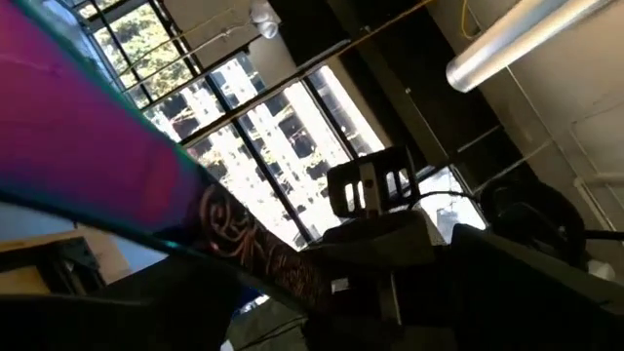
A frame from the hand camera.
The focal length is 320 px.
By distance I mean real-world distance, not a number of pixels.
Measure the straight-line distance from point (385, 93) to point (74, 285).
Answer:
3.05 m
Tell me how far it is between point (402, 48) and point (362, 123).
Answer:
0.85 m
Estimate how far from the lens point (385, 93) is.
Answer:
3.13 m
